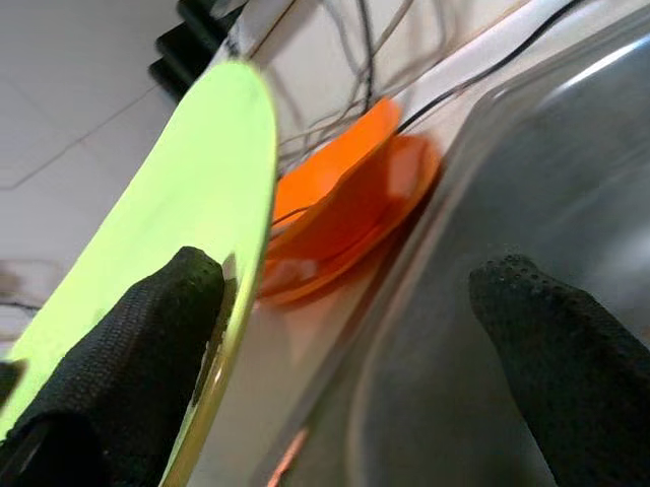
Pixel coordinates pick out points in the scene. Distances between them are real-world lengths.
The Euclidean distance from pixel (540, 303) to pixel (166, 314) measures 2.7in.
The range from the camera to pixel (376, 109) is 14.6in.
Going straight from pixel (562, 433) to pixel (504, 108) covers 12.1in.
